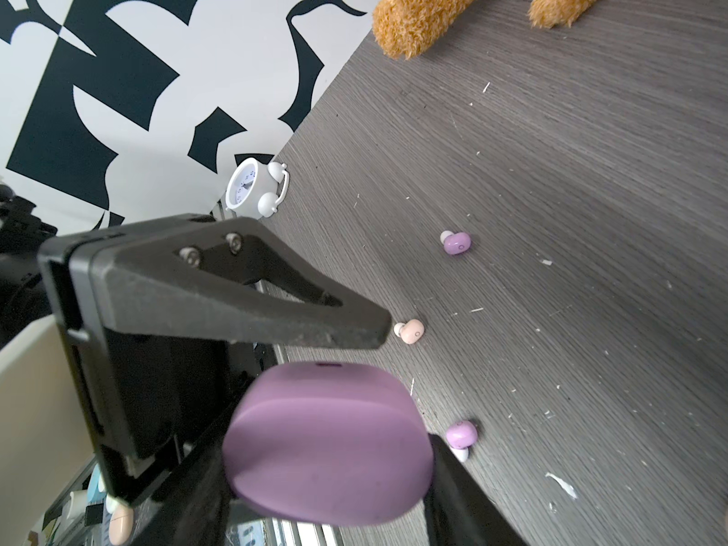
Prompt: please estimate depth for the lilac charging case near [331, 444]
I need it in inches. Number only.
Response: 3

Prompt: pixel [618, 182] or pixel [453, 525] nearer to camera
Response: pixel [453, 525]

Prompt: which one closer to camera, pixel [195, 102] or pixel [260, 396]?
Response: pixel [260, 396]

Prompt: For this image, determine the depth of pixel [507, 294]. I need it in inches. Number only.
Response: 10

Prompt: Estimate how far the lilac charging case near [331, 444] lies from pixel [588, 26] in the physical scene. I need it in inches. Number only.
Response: 14

